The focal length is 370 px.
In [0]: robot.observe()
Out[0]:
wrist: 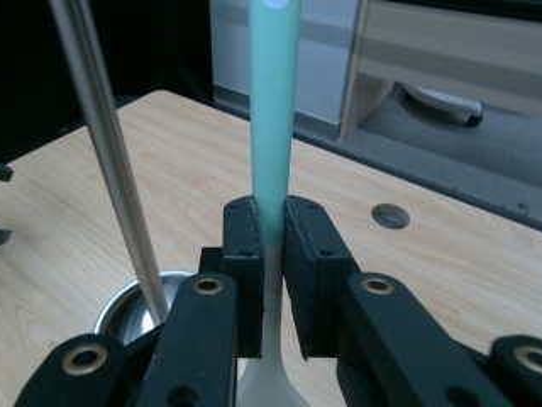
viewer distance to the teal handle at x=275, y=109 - 3 in
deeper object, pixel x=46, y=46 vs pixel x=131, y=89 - pixel x=131, y=89
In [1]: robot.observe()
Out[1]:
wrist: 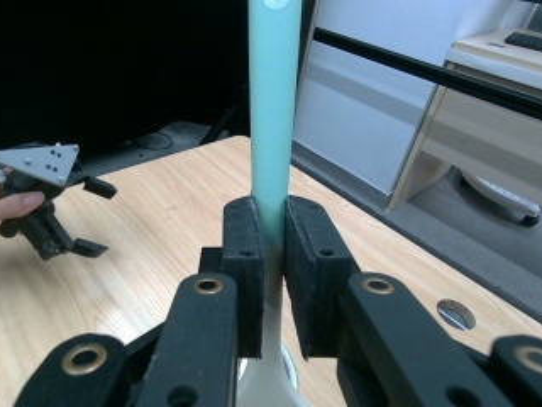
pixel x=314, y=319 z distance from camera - 3 in
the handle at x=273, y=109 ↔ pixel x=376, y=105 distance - 63 in
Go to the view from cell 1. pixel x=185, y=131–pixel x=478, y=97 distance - 53 in
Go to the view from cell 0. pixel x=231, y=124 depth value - 27 in
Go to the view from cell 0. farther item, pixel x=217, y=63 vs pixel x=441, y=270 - pixel x=217, y=63
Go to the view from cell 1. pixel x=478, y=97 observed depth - 43 in
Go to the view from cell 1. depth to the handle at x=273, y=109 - 3 in
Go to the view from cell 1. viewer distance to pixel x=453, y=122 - 56 in
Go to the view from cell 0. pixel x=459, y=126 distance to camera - 72 in
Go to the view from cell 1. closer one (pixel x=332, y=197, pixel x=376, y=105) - pixel x=332, y=197
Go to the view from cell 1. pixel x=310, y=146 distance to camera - 75 in
